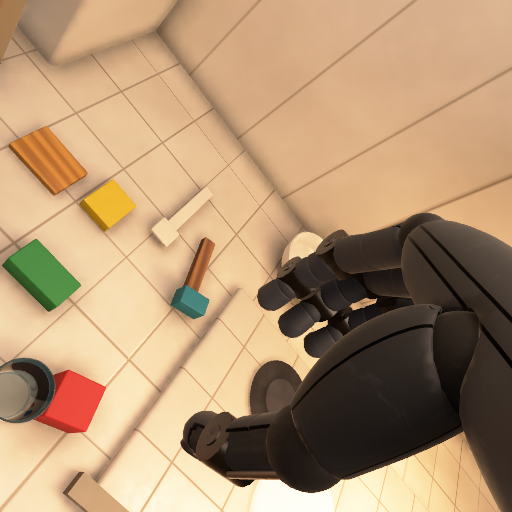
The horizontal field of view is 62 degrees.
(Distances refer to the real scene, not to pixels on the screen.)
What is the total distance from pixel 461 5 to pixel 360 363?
654 mm

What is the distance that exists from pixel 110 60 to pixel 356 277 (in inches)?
26.79

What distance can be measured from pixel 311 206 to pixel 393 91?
0.272m

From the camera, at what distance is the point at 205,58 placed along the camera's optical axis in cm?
77.5

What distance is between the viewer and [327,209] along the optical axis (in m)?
0.851

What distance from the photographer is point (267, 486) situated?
61.8cm

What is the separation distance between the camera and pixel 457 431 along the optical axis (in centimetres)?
7.5

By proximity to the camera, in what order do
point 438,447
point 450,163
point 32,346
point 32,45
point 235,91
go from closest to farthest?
point 32,346 → point 32,45 → point 450,163 → point 235,91 → point 438,447

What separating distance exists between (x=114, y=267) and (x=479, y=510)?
104.6cm

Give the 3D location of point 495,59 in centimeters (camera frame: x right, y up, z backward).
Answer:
(32.9, 27.0, -58.6)

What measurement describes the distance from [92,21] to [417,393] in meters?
0.657

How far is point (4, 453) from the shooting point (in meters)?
0.435

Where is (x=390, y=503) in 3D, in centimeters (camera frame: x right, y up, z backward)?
(25.0, -46.0, -79.3)

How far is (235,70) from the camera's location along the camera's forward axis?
2.504ft

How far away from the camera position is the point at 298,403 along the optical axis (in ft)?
0.292

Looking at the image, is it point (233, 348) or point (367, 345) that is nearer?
point (367, 345)

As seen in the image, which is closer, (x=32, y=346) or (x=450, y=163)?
(x=32, y=346)

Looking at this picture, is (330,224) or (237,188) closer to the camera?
(237,188)

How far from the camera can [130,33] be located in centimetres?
71.2

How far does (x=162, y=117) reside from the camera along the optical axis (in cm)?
73.0

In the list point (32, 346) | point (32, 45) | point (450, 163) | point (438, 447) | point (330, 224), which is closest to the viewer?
point (32, 346)

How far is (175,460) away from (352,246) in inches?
19.58

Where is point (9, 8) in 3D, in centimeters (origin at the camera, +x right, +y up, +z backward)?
(-26.8, 26.9, -46.3)
